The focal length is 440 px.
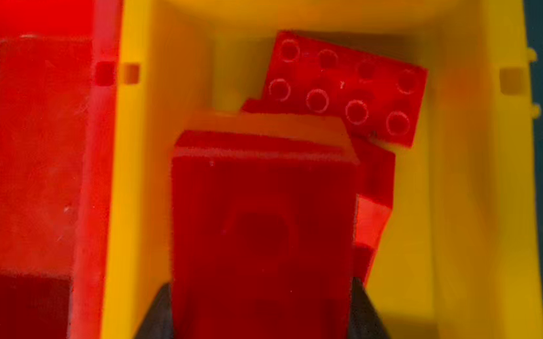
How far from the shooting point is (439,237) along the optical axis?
19.5 centimetres

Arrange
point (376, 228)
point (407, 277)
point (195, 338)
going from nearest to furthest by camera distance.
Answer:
1. point (195, 338)
2. point (376, 228)
3. point (407, 277)

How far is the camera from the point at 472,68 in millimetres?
138

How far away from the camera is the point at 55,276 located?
220 mm

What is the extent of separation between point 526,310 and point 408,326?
0.078 m

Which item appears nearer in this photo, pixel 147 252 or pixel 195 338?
pixel 195 338

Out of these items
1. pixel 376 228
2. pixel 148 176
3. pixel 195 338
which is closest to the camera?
pixel 195 338

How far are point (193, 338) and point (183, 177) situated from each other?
0.079ft

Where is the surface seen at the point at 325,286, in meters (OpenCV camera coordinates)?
(0.008, 0.015, 0.071)

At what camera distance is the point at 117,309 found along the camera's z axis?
0.135m

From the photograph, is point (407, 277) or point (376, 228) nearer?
point (376, 228)

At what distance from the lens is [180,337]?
75 millimetres

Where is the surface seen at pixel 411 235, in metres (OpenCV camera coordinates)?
(0.057, 0.023, 0.199)

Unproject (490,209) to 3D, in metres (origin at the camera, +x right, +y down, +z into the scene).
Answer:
(0.059, 0.009, 0.132)

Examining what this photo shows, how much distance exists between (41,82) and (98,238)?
0.386 ft

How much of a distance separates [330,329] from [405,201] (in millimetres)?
133

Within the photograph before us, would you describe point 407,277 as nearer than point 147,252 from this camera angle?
No

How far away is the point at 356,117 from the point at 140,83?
0.084m

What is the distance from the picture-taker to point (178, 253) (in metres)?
0.070

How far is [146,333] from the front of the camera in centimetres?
8.2

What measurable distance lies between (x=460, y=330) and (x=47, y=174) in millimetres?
186

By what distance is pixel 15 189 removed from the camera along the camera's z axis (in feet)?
0.718

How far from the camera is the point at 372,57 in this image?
0.558 ft
